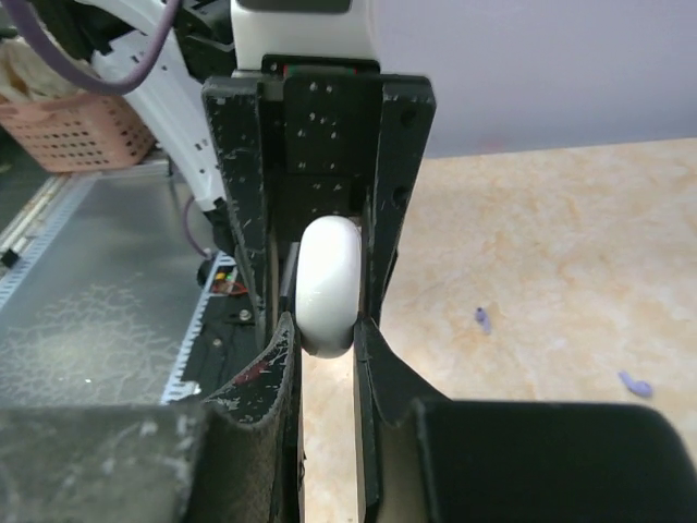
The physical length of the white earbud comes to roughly 4.6 centimeters.
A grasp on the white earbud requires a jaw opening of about 2.0 centimeters.
